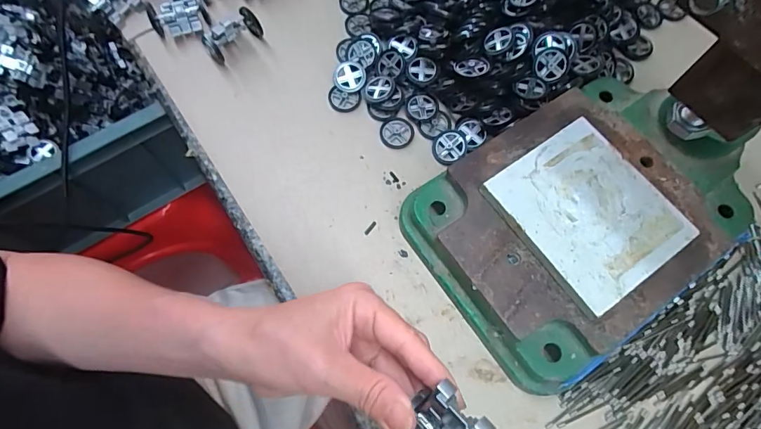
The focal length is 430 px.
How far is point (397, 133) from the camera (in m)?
0.35
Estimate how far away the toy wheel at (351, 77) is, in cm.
36.6
